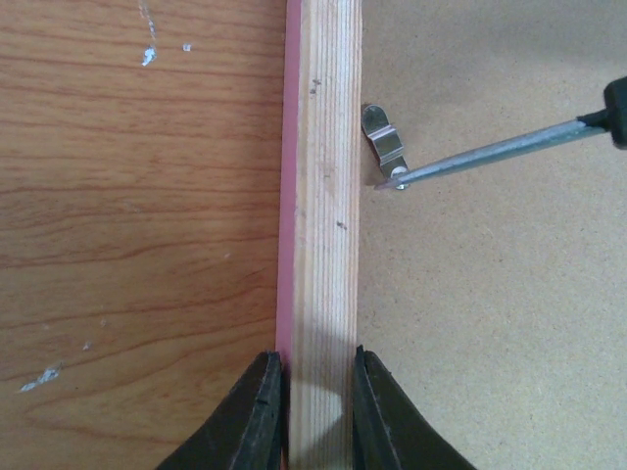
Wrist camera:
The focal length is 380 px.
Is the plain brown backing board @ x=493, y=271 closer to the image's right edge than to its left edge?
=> yes
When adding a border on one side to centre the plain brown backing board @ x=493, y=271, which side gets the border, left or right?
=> right
